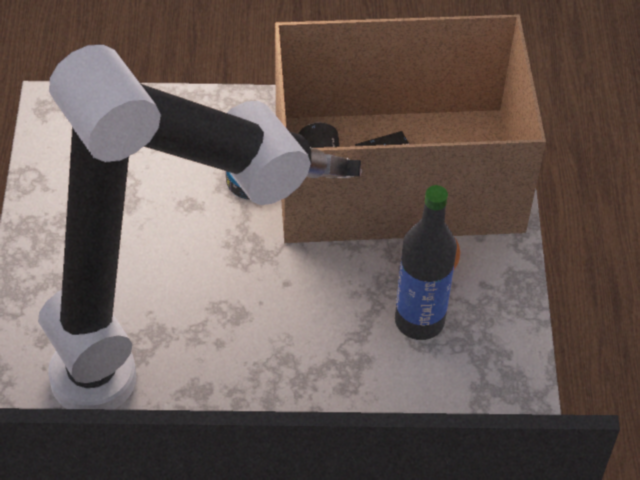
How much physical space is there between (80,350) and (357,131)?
67.9cm

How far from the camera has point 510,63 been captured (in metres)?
2.42

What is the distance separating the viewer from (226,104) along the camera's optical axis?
252.2cm

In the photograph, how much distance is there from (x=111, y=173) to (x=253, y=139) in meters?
0.20

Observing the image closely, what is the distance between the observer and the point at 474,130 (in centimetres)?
249.6

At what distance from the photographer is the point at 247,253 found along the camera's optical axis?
7.672 feet

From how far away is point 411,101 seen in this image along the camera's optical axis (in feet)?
8.17

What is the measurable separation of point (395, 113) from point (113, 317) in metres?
0.67

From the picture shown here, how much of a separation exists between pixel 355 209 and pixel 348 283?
114mm

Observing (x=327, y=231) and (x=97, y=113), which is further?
(x=327, y=231)

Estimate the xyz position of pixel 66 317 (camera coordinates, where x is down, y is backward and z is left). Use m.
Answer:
(0.104, -2.032, 0.340)

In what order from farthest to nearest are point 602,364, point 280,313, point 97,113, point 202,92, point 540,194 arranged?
point 540,194, point 602,364, point 202,92, point 280,313, point 97,113

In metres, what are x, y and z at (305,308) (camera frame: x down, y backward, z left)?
(0.103, -2.279, 0.022)

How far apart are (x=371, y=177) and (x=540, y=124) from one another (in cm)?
25.9

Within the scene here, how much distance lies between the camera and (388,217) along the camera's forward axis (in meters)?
2.32

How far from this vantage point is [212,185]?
2418 mm

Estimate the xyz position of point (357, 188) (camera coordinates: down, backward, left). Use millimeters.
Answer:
(-77, -2255, -56)

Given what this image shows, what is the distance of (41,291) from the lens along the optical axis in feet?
7.50

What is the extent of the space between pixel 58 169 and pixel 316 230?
1.435ft

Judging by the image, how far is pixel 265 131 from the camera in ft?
6.41

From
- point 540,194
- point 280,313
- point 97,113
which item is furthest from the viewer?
point 540,194

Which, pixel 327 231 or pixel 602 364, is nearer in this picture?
pixel 327 231
